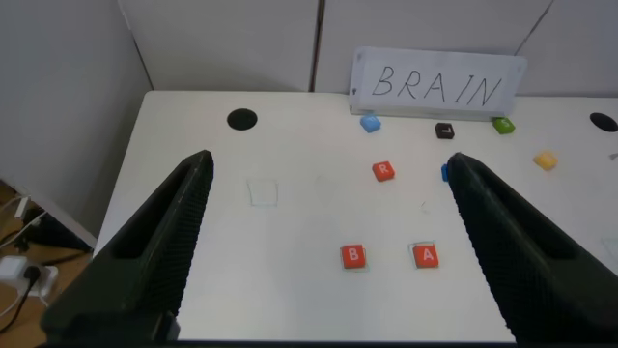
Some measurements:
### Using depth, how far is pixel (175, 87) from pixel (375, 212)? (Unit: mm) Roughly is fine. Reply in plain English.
Best guess: 529 mm.

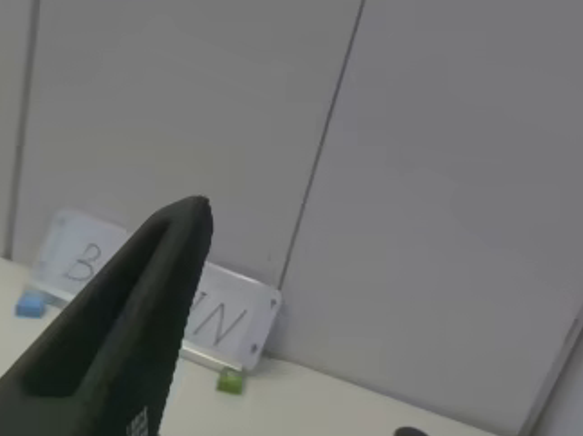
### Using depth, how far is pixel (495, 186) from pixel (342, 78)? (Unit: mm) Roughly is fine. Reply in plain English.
Best guess: 238 mm.

